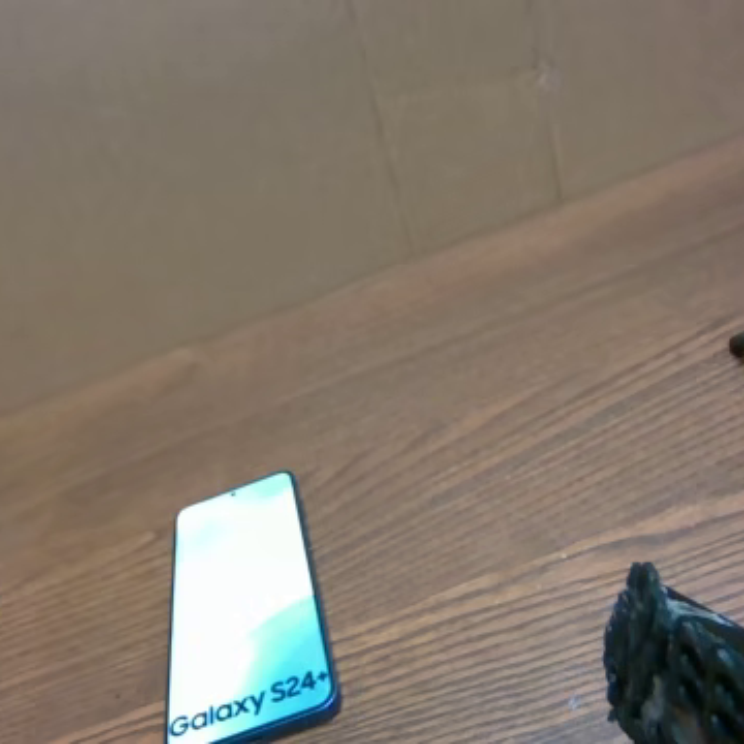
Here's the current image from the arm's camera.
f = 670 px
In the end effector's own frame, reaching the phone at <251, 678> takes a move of twenty-one millimetres left, one hundred seventy millimetres down and one hundred twenty-eight millimetres forward.
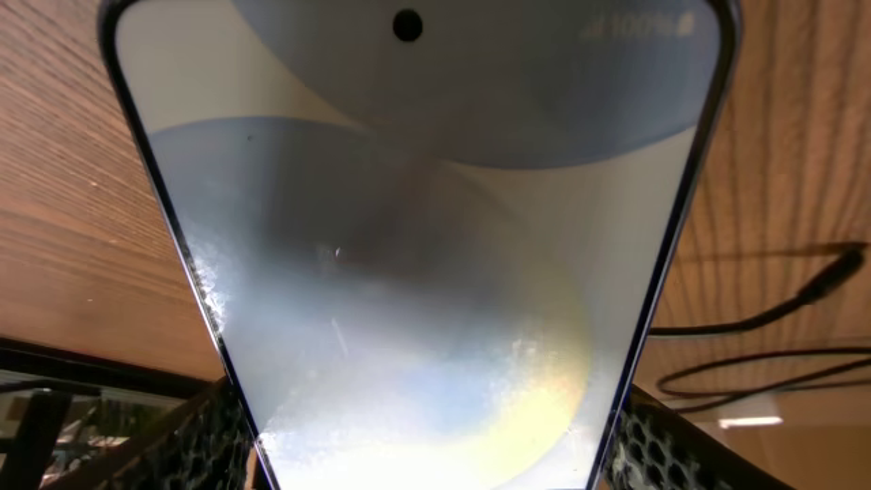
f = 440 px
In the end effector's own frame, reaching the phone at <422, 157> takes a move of one millimetre left, fifty-seven millimetres up and twelve millimetres back.
